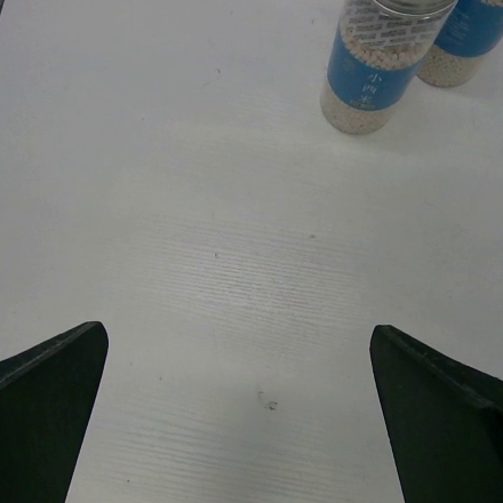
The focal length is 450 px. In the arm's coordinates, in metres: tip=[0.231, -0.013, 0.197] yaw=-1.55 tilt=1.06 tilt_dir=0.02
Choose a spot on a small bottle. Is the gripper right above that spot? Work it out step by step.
Small bottle: pixel (385, 37)
Where the gripper would land: (245, 348)
Gap right in the image: about 0.075 m
Gap up in the image: about 0.162 m
Image right, in the arm's axes = (cos(yaw), sin(yaw)) = (cos(-1.55), sin(-1.55)) = (0.021, -1.000)
Image up, in the arm's axes = (-sin(yaw), cos(yaw)) = (1.000, 0.021)
Move = gap right * image right + gap up * image up = 0.075 * (0.021, -1.000) + 0.162 * (1.000, 0.021) = (0.164, -0.072) m
New position = tip + move = (0.231, -0.013) + (0.164, -0.072) = (0.395, -0.085) m
Length of the move = sqrt(0.164^2 + (-0.072)^2) = 0.179 m
Lined up (within 0.02 m)? 0.179 >= 0.02, so no
